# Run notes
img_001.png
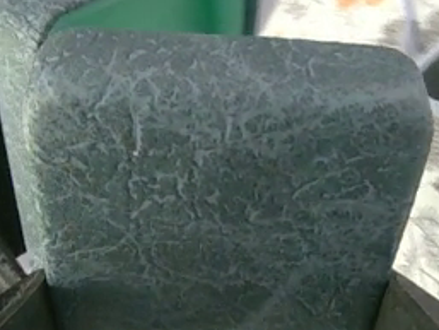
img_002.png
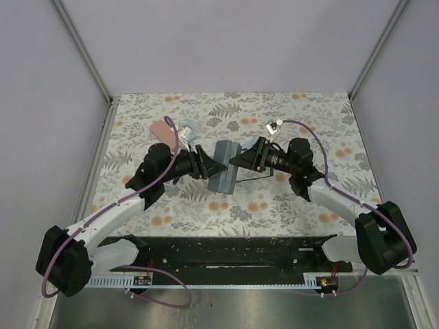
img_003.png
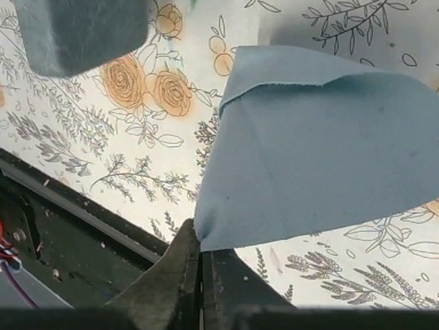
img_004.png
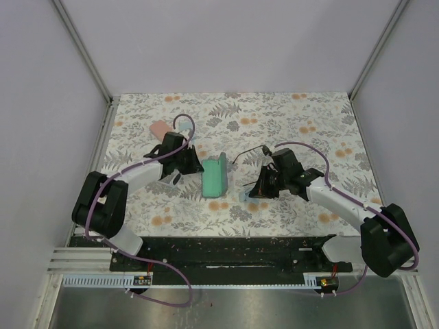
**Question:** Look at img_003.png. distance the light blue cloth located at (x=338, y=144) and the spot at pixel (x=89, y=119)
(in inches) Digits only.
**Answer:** 8.5

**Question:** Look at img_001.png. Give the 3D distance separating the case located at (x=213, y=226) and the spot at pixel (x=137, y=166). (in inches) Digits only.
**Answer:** 0.7

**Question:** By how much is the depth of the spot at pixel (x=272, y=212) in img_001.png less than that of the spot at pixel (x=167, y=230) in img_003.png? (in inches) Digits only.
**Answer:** 7.7

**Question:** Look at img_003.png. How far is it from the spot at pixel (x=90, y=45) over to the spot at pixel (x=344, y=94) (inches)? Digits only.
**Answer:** 4.2

